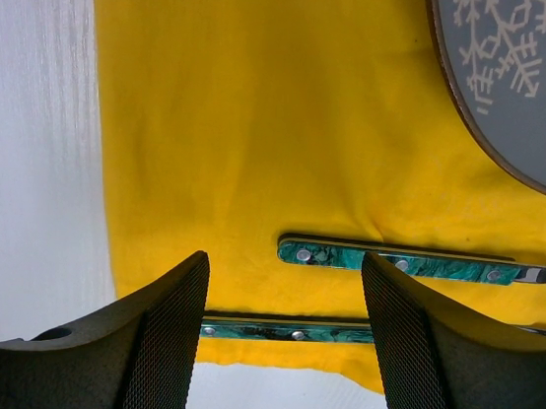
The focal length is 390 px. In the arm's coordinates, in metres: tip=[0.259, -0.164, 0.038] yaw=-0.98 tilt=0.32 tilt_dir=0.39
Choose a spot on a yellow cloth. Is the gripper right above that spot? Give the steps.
Yellow cloth: at (273, 106)
Going straight down, the gripper lands at: (280, 229)
Gap right in the picture ≈ -0.003 m
Gap up in the picture ≈ 0.055 m
Picture right, in the arm's axes = (cos(yaw), sin(yaw)) = (cos(-0.98), sin(-0.98)) = (0.557, -0.830)
Picture up, in the arm's axes = (-sin(yaw), cos(yaw)) = (0.830, 0.557)
Move = gap right * picture right + gap up * picture up = -0.003 * (0.557, -0.830) + 0.055 * (0.830, 0.557) = (0.044, 0.033) m
Target = tip + move = (0.259, -0.164) + (0.044, 0.033) = (0.303, -0.131) m
Length of the move = sqrt(0.044^2 + 0.033^2) = 0.055 m
Lined up (within 0.02 m)? 0.055 >= 0.02, so no
